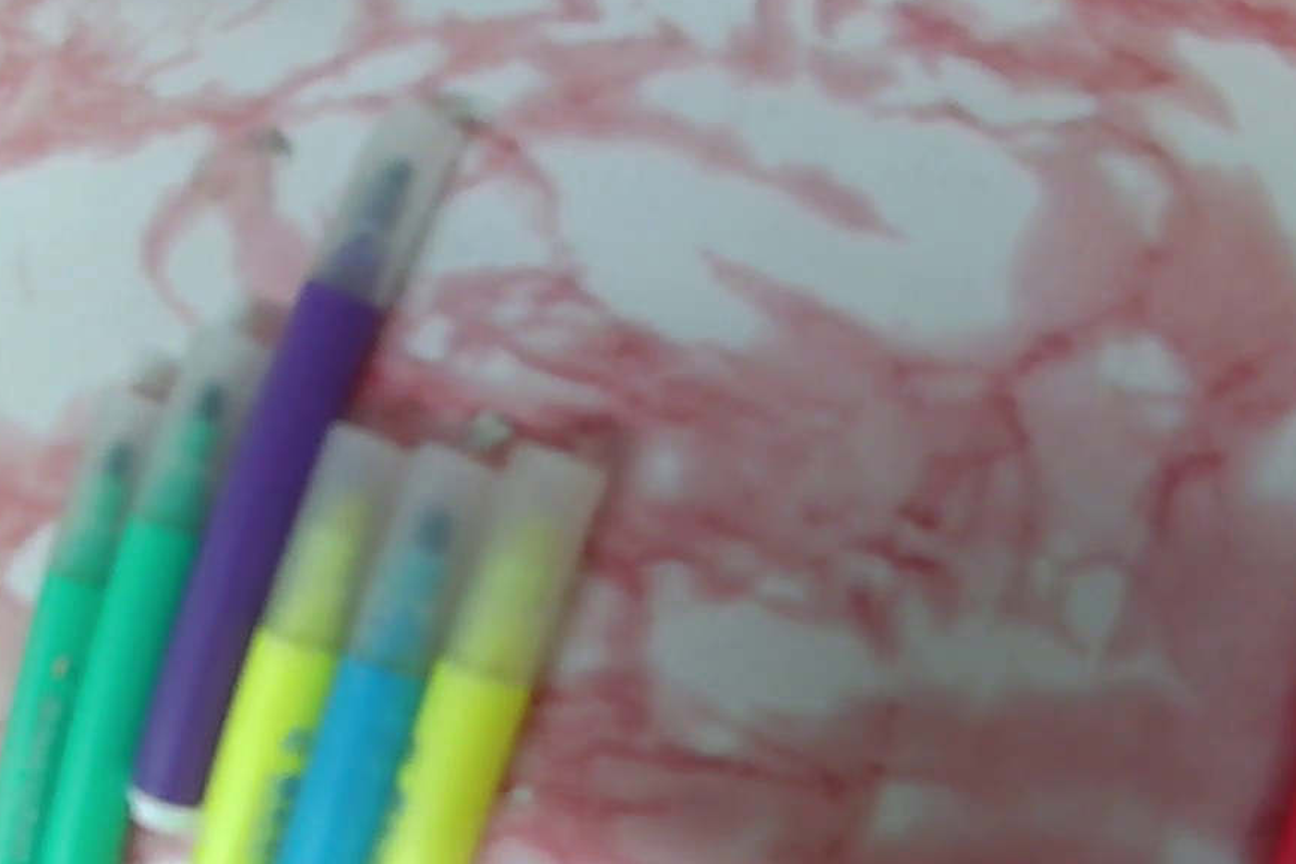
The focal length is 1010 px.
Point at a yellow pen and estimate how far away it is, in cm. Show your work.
Location: (546, 497)
Opposite edges: (425, 696), (518, 729)
Apparent size = √((518 - 425)² + (729 - 696)²) = 99 px
True size ≈ 1.5 cm
Distance from the camera = focal length × true size / apparent size = 1010 × 1.5 / 99 = 15.3 cm
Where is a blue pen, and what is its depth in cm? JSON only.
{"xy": [346, 794], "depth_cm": 14.7}
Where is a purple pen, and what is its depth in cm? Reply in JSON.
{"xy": [413, 151], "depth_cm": 16.4}
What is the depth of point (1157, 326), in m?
0.155
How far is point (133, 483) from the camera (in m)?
0.162
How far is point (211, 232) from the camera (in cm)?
17.5
